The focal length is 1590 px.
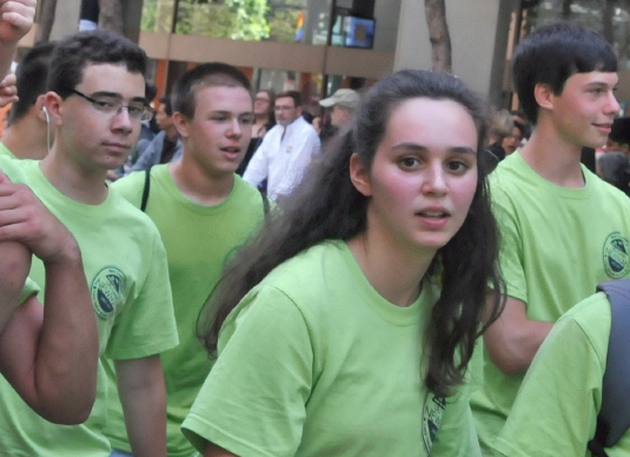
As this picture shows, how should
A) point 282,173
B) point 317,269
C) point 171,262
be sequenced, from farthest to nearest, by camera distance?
point 282,173, point 171,262, point 317,269

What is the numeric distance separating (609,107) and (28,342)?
281 cm

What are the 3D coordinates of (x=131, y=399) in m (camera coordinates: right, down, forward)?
(-0.56, 0.53, 4.89)

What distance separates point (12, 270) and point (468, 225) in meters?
1.02

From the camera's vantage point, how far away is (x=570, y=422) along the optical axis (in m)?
3.15

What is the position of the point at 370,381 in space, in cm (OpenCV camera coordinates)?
(11, 31, 318)

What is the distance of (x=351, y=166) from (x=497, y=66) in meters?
16.8

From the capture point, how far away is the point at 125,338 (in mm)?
4877

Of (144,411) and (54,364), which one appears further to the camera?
(144,411)

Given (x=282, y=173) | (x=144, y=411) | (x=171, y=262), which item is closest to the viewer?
(x=144, y=411)

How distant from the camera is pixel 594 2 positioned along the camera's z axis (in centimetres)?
1980

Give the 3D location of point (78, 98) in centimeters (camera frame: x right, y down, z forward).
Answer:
(-75, -41, 503)

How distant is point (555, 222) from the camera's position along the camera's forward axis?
524 cm

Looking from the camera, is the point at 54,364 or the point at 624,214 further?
the point at 624,214

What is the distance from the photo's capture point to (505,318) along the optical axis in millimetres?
4906

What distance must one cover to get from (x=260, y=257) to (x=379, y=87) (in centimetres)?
45

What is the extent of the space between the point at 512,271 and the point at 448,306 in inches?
66.3

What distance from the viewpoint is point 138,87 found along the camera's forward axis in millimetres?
5194

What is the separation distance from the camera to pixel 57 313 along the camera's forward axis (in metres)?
3.19

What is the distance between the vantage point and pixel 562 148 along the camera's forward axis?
5412 millimetres

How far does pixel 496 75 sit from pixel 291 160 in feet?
21.7

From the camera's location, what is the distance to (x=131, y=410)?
4.88 m

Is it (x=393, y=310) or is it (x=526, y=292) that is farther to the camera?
(x=526, y=292)
